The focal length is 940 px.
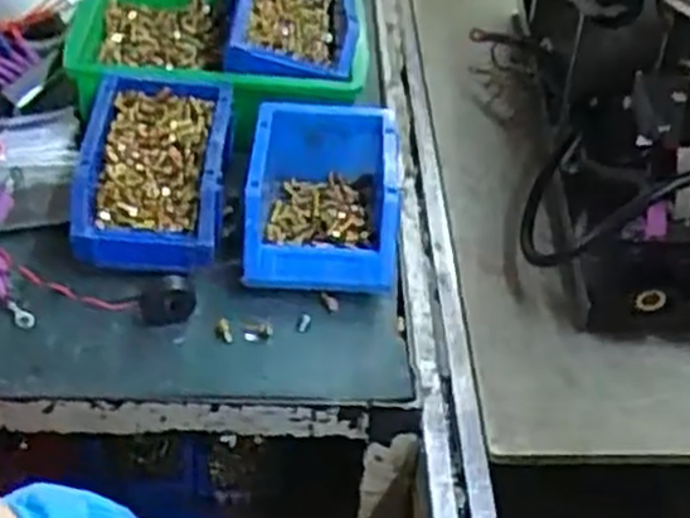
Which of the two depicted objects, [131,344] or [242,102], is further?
[242,102]

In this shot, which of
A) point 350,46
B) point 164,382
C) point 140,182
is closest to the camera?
point 164,382

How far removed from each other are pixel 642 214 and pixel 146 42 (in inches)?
18.50

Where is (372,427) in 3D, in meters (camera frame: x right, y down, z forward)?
(0.018, 0.114, 0.631)

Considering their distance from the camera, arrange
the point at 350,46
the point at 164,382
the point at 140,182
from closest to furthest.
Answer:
1. the point at 164,382
2. the point at 140,182
3. the point at 350,46

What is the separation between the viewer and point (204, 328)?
2.197 ft

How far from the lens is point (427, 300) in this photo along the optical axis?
0.730 meters

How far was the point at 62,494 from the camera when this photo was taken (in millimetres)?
370

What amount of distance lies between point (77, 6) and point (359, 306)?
400 mm

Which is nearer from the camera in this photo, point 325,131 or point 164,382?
point 164,382

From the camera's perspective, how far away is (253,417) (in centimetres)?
62.2

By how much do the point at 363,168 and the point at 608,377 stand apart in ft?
0.819

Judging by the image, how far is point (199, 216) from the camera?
0.679m

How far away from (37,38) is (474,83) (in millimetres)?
435

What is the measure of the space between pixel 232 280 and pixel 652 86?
371 millimetres

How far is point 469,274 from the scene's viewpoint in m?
0.745

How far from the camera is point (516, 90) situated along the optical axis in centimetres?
94.6

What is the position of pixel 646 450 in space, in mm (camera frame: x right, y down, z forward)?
(208, 132, 643)

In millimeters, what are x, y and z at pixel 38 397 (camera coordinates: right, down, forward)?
(-199, 90, 610)

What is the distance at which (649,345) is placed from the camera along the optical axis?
709 mm

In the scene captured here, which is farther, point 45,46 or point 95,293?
point 45,46

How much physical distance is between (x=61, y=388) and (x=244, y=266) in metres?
0.157

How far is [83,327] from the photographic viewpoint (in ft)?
2.130
